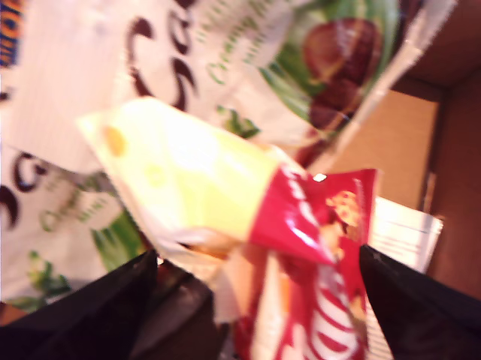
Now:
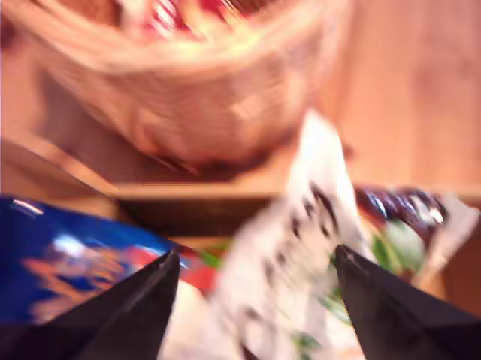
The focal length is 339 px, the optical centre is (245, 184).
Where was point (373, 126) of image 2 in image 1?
out of view
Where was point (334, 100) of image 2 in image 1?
out of view
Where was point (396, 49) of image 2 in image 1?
out of view
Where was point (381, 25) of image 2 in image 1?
out of view
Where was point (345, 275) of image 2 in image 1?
on the gripper
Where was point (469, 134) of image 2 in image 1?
out of view
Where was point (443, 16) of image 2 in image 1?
out of view
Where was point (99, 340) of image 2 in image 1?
on the gripper
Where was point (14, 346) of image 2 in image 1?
on the gripper
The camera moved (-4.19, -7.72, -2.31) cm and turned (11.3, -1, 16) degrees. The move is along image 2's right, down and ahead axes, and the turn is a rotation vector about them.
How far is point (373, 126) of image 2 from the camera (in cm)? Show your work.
In image 1: out of view, so can't triangulate
Depth ≈ 26.4 cm
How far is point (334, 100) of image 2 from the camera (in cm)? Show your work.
In image 1: out of view, so can't triangulate
Depth ≈ 27.3 cm
